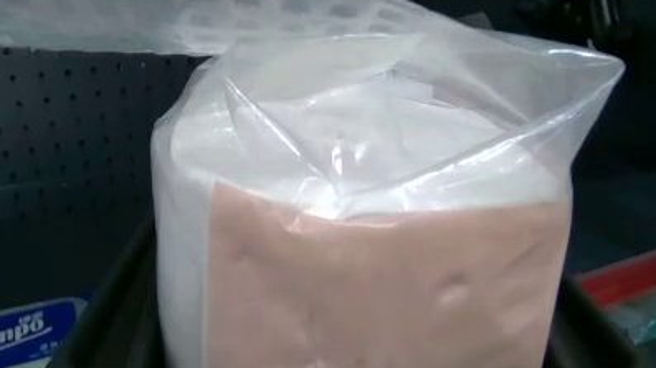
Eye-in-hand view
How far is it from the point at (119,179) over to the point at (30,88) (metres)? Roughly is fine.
approx. 0.13 m
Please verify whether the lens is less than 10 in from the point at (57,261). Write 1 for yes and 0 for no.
0
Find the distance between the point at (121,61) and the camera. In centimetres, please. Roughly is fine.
approx. 55 cm
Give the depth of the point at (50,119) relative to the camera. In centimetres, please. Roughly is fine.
approx. 54 cm
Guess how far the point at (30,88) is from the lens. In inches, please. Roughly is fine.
approx. 21 in
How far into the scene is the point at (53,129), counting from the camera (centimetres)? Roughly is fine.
approx. 55 cm
